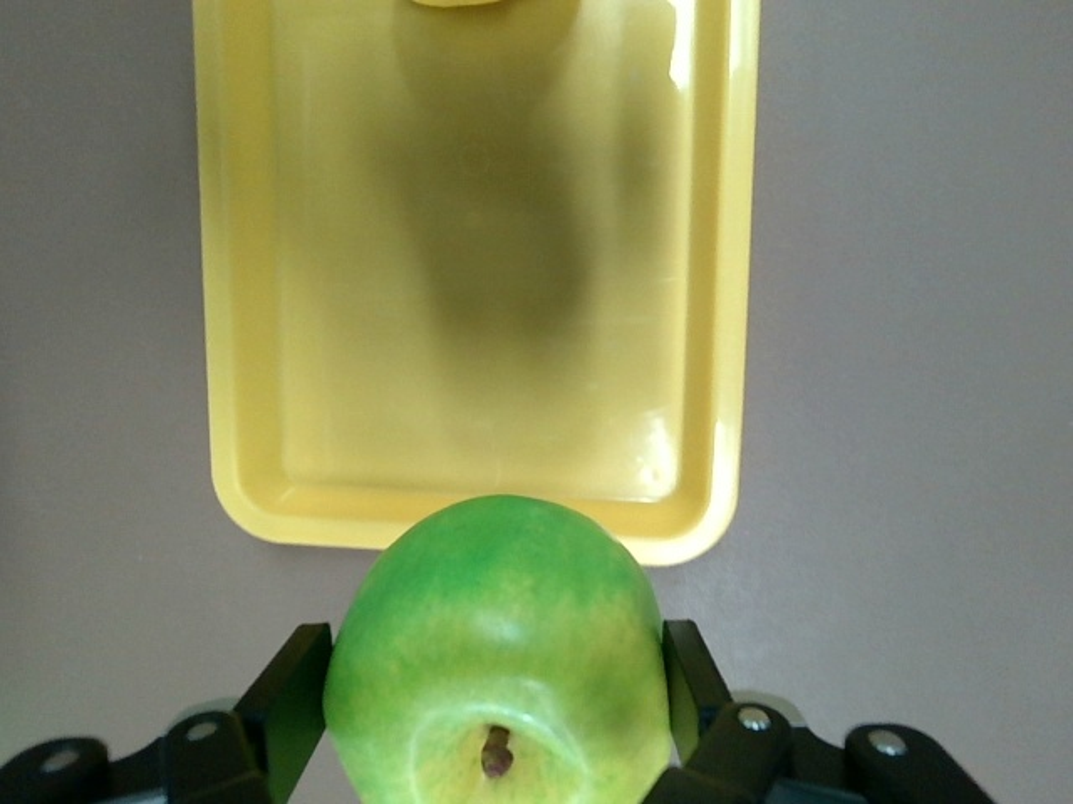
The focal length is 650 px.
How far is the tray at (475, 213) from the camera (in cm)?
31.1
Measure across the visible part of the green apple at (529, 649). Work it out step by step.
True size ≈ 6.7 cm
Opposite edges: (334, 649), (659, 649)
Size in pixels = 659 − 334 = 325 px
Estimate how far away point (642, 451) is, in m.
0.326
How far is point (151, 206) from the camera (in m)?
0.352
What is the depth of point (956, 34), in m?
0.291
